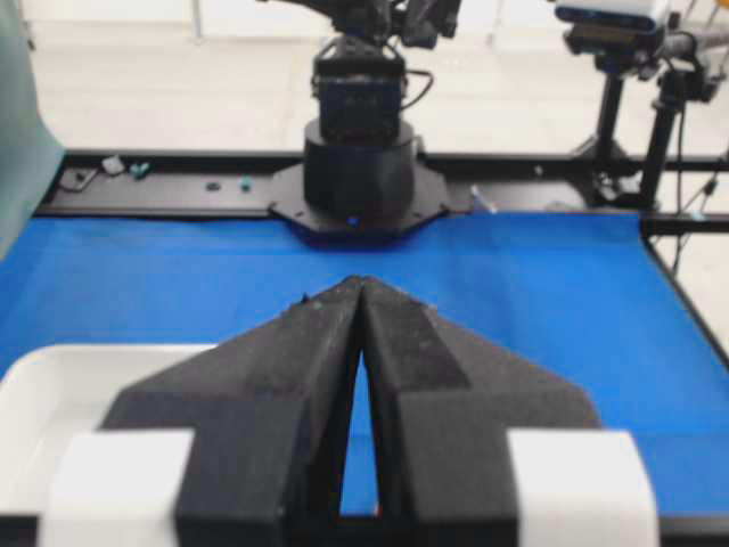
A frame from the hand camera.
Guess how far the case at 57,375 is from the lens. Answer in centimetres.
About 54.5 centimeters.
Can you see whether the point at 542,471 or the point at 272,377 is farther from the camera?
The point at 272,377.
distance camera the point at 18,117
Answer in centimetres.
About 76.1 centimeters.
